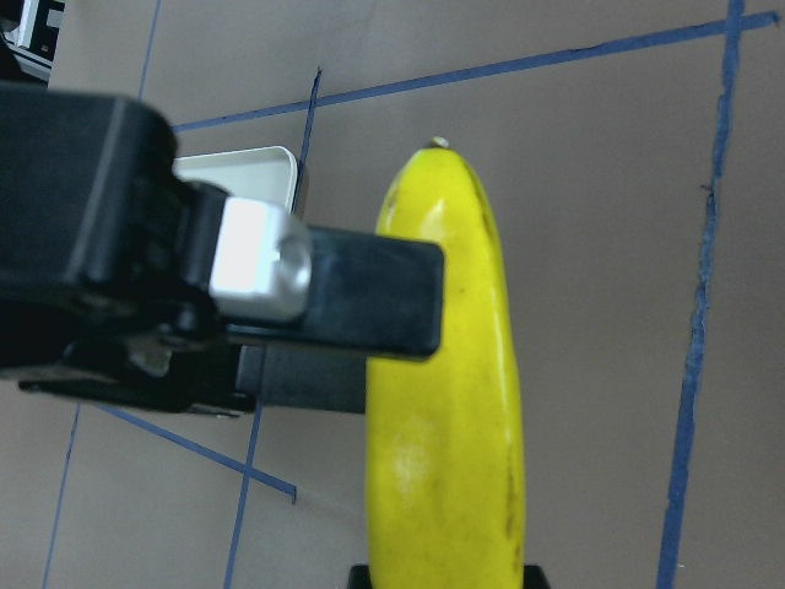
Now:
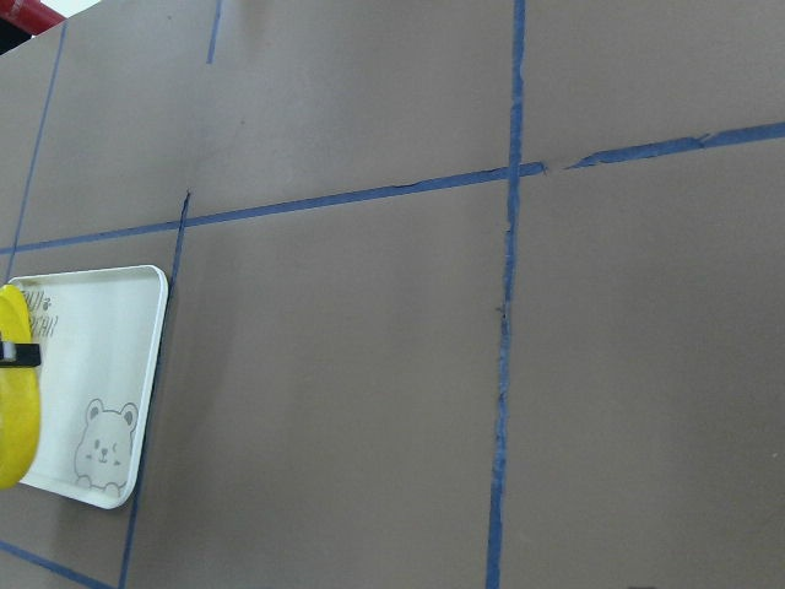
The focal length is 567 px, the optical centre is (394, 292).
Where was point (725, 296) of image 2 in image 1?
out of view
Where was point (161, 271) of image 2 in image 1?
[290, 152]
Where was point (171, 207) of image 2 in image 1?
[300, 87]
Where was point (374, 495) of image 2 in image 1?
[534, 386]
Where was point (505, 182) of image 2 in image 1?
[722, 38]
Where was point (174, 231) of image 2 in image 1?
[304, 111]
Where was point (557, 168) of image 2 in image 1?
out of view
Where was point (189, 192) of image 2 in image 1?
[320, 69]
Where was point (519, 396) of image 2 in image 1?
[725, 286]
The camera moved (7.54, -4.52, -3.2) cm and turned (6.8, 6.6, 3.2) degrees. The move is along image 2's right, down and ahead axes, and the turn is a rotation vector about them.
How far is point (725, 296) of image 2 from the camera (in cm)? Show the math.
Same point in image 1: out of view, so can't triangulate
Estimated depth ~ 34.8 cm
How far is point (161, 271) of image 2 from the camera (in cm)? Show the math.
Same point in image 1: (290, 152)
Lens distortion: small
With the camera's turn undone = (290, 152) rotated by (-6.8, -6.6, -3.2) degrees = (218, 227)
Shift in x = 218 - 161 = 57 px
Pixels from centre = 218 - 394 = -176 px
Depth = (focal length * move right - pixels from centre * move ahead) / shift = (567 * 7.54 - (-176) * (-3.2)) / 57 = (4275.18 - 563.2) / 57 = 3711.98 / 57 = 65.1 cm
